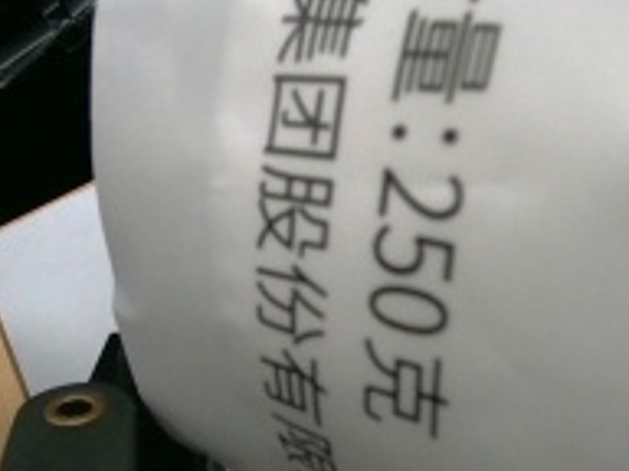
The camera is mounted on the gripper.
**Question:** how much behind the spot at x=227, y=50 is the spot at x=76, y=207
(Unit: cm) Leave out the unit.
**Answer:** 33.8

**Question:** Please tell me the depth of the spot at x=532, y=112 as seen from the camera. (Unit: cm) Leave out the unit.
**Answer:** 5.2

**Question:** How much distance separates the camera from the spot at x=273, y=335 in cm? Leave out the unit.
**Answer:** 6.7

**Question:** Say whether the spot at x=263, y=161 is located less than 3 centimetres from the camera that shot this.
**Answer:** nope

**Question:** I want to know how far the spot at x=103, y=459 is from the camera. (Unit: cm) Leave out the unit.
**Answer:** 7.0

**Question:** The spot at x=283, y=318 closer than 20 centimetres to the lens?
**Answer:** yep

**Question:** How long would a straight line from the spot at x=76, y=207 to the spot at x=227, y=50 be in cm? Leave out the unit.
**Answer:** 36.2

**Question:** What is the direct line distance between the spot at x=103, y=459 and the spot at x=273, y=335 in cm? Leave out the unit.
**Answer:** 2.2

